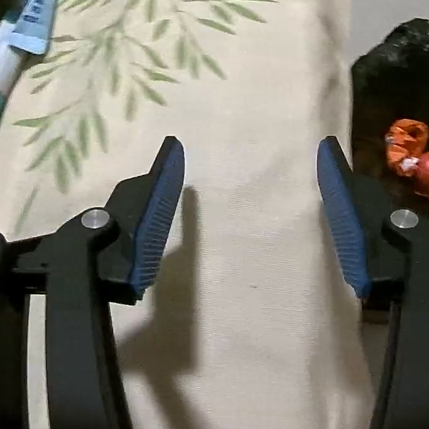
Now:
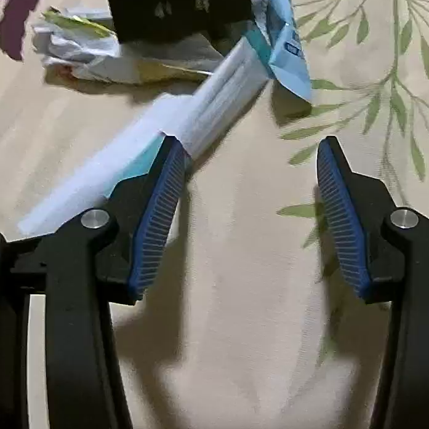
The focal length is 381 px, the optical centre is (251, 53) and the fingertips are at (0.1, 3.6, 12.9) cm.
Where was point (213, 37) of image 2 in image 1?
out of view
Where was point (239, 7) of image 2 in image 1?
out of view
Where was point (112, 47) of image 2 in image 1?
out of view
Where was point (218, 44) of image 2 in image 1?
[0, 20]
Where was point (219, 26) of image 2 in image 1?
[0, 7]
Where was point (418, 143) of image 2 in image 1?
[119, 70]
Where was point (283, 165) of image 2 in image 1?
[27, 95]
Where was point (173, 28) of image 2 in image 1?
out of view
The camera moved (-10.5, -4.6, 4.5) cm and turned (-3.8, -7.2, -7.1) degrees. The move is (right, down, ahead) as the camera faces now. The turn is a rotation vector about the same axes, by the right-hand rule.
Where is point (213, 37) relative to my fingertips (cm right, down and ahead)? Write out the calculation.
Same point in image 1: out of view, so can't triangulate
Depth by eye ≈ 15.3 cm
Right of the camera = (x - centre x) · depth / focal length = (213 - 251) · 15.3 / 381 = -1.5 cm
Down from the camera = (y - centre y) · depth / focal length = (37 - 53) · 15.3 / 381 = -0.6 cm
From the fingertips = (right, down, depth) - fingertips = (-1.5, -0.6, 15.3) - (0.1, 3.6, 12.9) = (-1.6, -4.2, 2.4) cm
Between the fingers? no
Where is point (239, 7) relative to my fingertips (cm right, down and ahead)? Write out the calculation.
Same point in image 1: out of view, so can't triangulate
Depth by eye ≈ 14.6 cm
Right of the camera = (x - centre x) · depth / focal length = (239 - 251) · 14.6 / 381 = -0.5 cm
Down from the camera = (y - centre y) · depth / focal length = (7 - 53) · 14.6 / 381 = -1.8 cm
From the fingertips = (right, down, depth) - fingertips = (-0.5, -1.8, 14.6) - (0.1, 3.6, 12.9) = (-0.6, -5.4, 1.7) cm
Between the fingers? no
